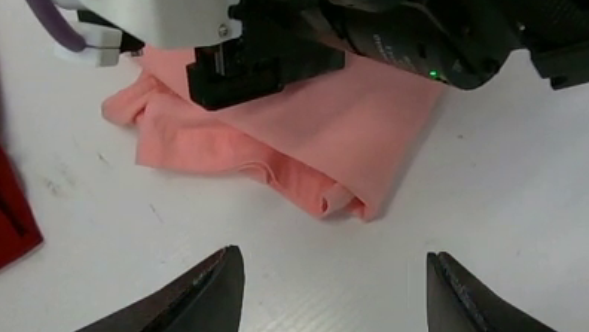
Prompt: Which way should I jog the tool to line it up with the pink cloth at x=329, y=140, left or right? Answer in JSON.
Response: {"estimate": "left"}

